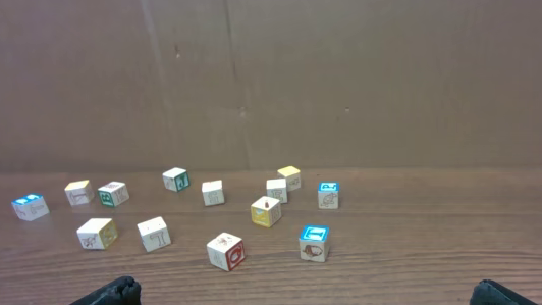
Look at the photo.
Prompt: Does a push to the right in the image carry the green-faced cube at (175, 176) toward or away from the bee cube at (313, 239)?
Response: Toward

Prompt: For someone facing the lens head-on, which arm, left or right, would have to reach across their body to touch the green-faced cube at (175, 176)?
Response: Left

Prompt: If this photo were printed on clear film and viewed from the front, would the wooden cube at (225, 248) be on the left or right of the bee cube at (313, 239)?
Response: Left

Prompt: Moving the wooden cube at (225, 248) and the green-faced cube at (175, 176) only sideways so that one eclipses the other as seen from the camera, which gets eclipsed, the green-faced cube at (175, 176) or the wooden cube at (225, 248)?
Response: The green-faced cube

